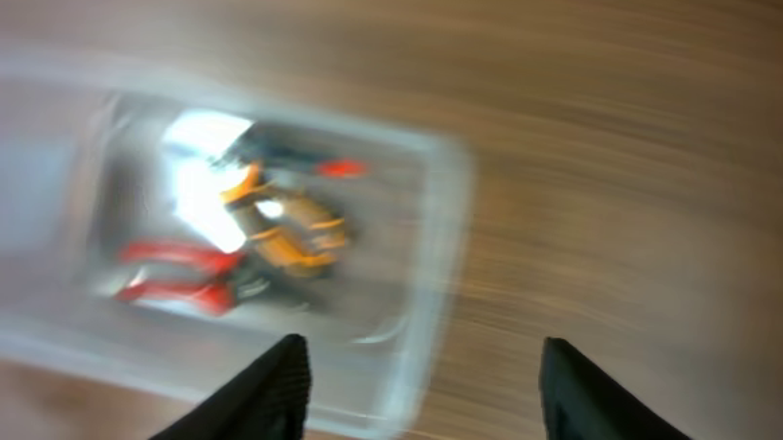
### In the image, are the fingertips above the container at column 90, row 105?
No.

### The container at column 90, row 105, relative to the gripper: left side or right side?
Left.

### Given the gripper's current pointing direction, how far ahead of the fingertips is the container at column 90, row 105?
~11.3 in.

